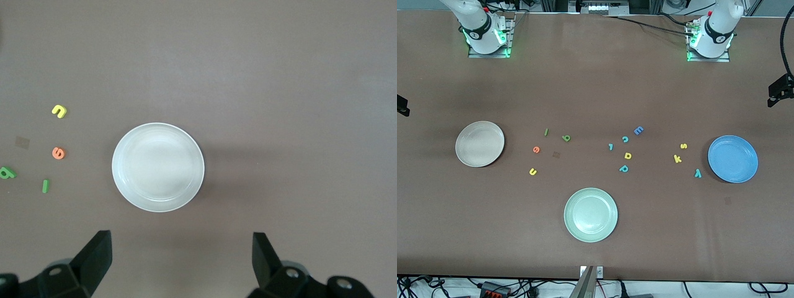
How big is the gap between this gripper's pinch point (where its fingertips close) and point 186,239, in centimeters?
43.7

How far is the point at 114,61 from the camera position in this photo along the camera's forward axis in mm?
504

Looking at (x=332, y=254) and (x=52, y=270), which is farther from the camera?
(x=332, y=254)

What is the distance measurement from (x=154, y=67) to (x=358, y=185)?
53.2 cm

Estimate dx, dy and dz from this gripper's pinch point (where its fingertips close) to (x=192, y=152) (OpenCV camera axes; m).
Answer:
(-0.006, -0.054, 0.364)

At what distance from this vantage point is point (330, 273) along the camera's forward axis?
58.8cm

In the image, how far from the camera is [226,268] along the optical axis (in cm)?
58.4

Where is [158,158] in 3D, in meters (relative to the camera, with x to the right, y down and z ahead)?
(-0.094, 0.018, 0.534)

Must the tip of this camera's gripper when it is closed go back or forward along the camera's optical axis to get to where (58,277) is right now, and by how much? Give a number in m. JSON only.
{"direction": "back", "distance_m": 0.062}

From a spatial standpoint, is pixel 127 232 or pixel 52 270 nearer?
pixel 52 270

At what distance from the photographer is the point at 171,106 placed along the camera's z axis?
1.706ft

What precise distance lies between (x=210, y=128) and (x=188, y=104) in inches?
2.81

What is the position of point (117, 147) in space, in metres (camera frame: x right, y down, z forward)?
(-0.174, -0.004, 0.507)

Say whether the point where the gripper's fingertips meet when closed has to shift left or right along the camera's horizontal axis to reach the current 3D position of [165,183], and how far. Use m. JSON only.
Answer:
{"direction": "left", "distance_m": 0.066}

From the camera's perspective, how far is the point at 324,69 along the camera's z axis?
1.671 feet

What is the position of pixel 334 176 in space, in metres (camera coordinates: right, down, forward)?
(0.310, 0.060, 0.548)

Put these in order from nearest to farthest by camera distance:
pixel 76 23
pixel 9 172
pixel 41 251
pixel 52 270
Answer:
pixel 52 270 → pixel 76 23 → pixel 9 172 → pixel 41 251

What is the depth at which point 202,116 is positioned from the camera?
0.524 metres

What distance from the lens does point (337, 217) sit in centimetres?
56.5

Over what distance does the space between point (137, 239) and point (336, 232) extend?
477 mm

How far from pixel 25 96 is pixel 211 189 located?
1.491 feet

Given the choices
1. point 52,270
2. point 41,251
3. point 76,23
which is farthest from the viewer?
point 41,251

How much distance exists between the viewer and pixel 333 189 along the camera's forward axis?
554 mm

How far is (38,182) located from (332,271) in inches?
28.98

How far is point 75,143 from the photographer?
1.744 ft

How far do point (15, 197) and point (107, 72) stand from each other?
362mm

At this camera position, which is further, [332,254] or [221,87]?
[332,254]
